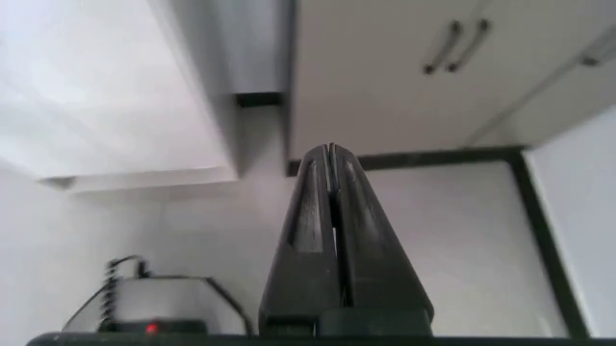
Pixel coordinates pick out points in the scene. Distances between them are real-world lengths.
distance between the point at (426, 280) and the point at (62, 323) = 1120 mm.
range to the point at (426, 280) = 1046 mm.
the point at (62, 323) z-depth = 903 mm.
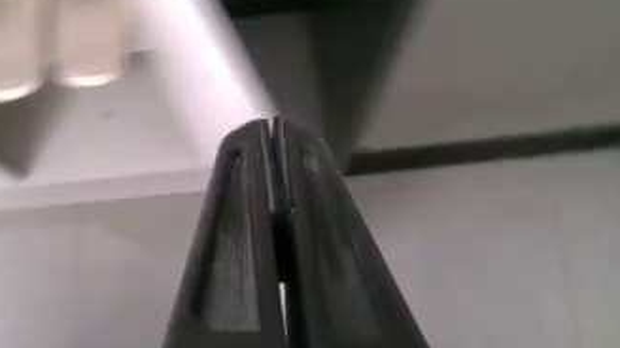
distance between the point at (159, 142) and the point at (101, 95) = 108 mm.
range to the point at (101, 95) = 835 mm.
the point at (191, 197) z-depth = 952 mm.
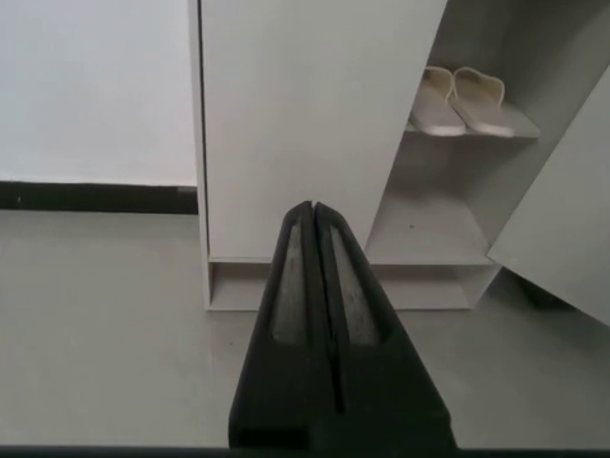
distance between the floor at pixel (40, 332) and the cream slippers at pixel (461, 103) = 791 mm.
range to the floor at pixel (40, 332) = 677 mm.
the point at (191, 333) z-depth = 721 mm.
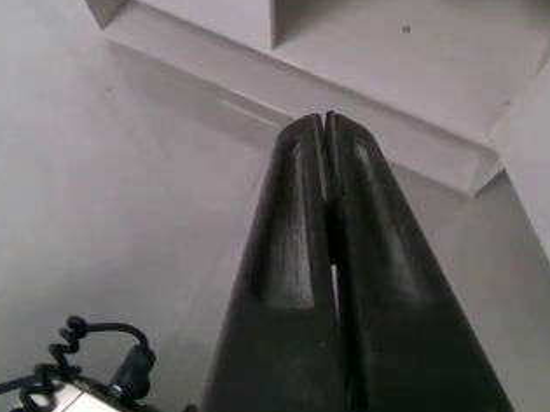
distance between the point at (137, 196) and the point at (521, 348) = 505 mm.
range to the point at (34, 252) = 736 mm.
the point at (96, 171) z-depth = 752 mm.
